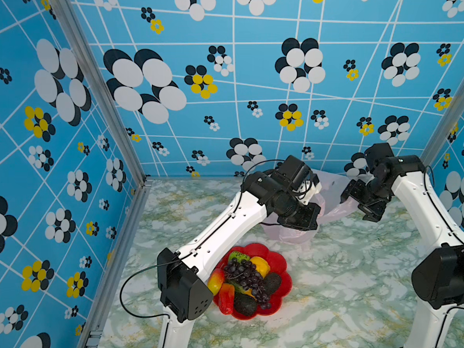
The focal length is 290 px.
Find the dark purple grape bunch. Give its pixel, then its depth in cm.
(243, 272), 84.8 cm
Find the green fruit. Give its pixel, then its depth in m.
(240, 256), 0.915 m
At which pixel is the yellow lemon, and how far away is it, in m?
(262, 267), 0.898 m
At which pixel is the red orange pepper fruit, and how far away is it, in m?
(226, 291), 0.842 m
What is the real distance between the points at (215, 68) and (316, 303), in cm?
80.5
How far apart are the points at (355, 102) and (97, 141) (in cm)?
88.7
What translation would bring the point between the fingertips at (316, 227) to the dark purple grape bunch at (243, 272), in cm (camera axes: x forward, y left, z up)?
7.2, 20.0, -13.8
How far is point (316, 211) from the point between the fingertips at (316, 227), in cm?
10.2
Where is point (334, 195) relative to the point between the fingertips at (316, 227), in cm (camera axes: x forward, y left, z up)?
3.4, -5.7, 8.6
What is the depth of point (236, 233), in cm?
53.3
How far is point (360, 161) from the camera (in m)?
1.202
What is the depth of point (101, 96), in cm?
94.3
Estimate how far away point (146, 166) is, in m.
1.229
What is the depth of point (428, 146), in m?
1.123
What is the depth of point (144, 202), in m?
1.158
